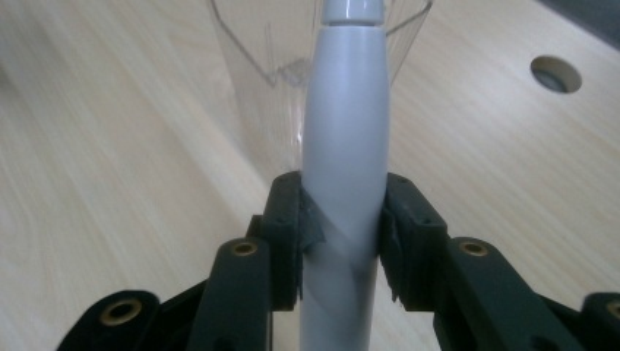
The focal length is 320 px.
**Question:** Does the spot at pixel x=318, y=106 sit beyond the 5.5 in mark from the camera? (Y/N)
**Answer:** N.

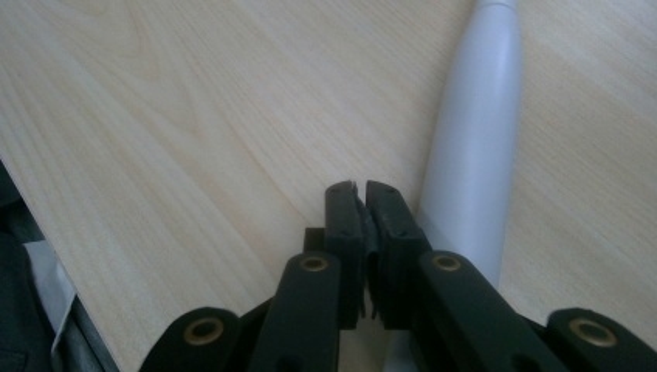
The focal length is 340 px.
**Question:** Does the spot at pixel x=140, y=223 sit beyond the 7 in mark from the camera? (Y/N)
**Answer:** N.

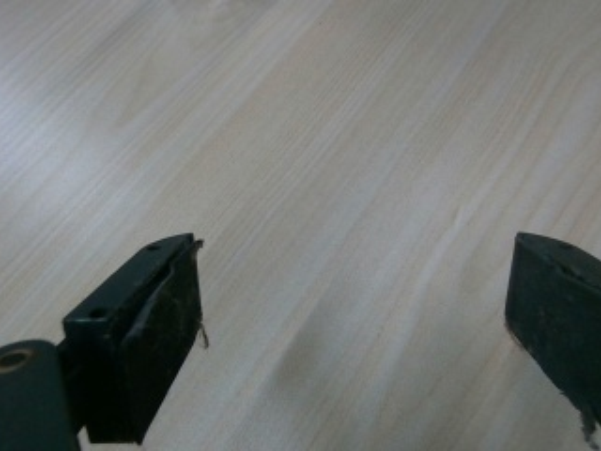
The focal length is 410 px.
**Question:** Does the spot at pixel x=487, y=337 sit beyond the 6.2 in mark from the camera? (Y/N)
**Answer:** N.

